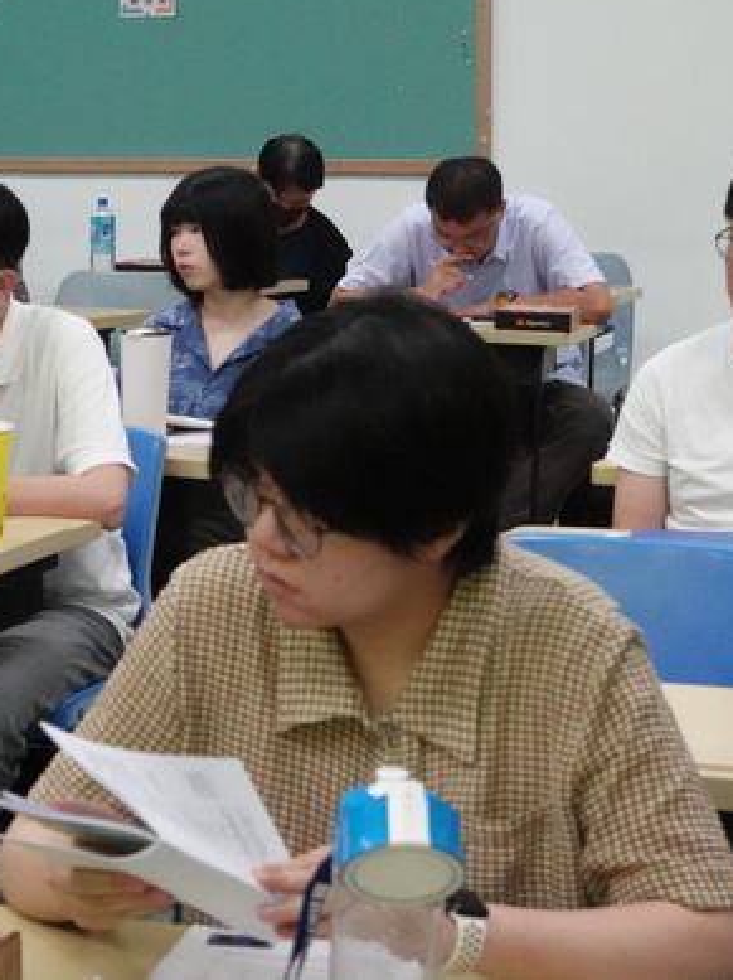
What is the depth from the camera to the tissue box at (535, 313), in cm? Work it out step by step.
Edge pixels: (494, 311), (577, 317)
Actual span across the view ≈ 19.4 cm
Span in the image = √((577 − 494)² + (317 − 311)²) = 83 px
Focal length ≈ 2590 px
Depth = focal length × actual span ÷ span in the image = 2590 × 19.4 ÷ 83 = 605.4 cm
